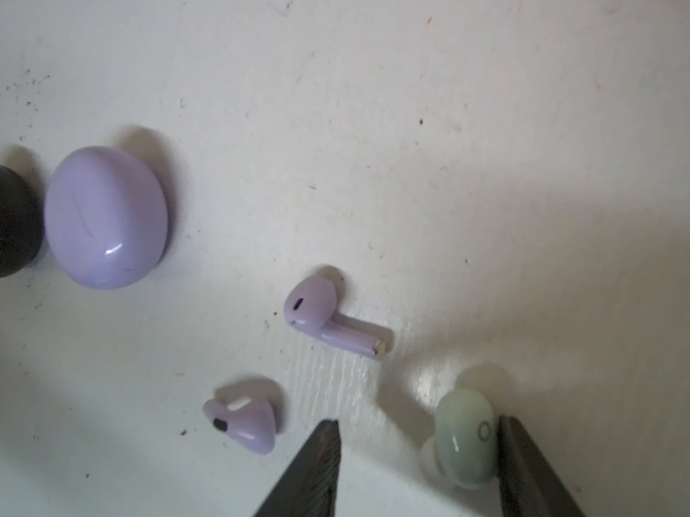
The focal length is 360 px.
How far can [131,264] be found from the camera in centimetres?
14.2

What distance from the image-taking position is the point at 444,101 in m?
0.091

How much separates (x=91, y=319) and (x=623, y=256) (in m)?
0.204

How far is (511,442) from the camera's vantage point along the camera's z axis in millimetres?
80

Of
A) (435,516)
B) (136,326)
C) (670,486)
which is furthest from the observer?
(136,326)

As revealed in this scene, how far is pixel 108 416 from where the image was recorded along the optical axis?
183 millimetres

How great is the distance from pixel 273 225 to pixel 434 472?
0.087 m

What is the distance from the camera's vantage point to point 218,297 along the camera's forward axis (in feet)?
0.464

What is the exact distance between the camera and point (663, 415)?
0.244ft

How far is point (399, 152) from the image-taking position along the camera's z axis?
0.100 meters

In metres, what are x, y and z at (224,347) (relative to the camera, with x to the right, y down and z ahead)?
(-0.041, 0.029, 0.143)

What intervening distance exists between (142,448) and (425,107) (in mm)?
169

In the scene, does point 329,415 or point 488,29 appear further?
point 329,415

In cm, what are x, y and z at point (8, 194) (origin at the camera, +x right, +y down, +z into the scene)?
(-13.9, -2.7, 18.6)

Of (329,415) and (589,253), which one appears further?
(329,415)

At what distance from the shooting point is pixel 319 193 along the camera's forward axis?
115 mm

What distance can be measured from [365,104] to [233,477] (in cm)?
13.2

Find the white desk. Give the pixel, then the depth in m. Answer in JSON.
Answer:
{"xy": [447, 88], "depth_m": 0.091}
